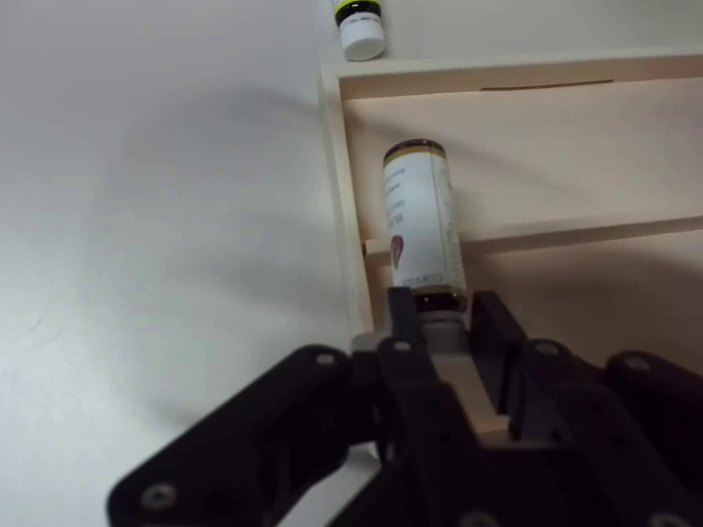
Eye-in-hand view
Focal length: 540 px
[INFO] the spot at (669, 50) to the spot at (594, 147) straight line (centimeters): 6.7
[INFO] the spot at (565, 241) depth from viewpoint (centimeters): 28.2
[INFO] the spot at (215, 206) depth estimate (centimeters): 25.9
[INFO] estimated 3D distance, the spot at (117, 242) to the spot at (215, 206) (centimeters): 4.8
